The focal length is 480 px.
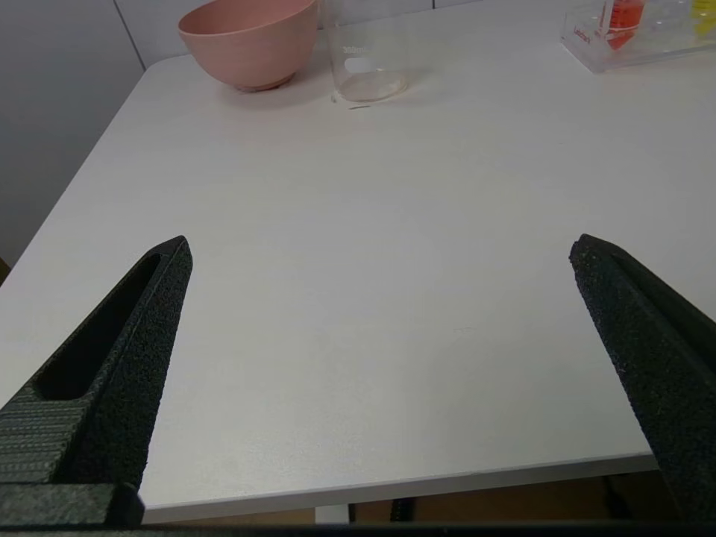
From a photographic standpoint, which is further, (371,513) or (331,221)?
(331,221)

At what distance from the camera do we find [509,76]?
44.6cm

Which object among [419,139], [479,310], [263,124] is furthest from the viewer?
[263,124]

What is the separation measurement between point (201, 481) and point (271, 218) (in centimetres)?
18.8

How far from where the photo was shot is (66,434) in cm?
6.5

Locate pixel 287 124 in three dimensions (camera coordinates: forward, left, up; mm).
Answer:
(446, 66, 134)

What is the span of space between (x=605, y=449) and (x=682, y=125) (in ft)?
0.889

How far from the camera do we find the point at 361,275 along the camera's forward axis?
11.87 inches

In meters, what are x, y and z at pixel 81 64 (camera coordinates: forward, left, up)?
(0.647, 0.381, 0.281)

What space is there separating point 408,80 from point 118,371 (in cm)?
44.9

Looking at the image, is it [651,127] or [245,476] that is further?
[651,127]

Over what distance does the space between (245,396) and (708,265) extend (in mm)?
263

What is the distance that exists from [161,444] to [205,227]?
16.9cm

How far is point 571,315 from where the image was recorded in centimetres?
25.9

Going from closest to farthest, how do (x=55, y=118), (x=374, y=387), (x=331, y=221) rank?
(x=374, y=387) < (x=331, y=221) < (x=55, y=118)

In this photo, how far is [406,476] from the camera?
0.214 meters

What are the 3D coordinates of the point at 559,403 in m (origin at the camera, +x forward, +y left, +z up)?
(0.226, -0.094, -0.063)

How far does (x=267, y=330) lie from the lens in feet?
0.929

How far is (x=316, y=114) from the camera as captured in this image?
45.1 cm

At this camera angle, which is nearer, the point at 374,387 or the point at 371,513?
the point at 371,513

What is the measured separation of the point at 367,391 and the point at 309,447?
0.040 metres

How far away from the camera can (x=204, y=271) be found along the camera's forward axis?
0.327 metres

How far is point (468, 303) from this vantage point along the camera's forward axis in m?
0.274
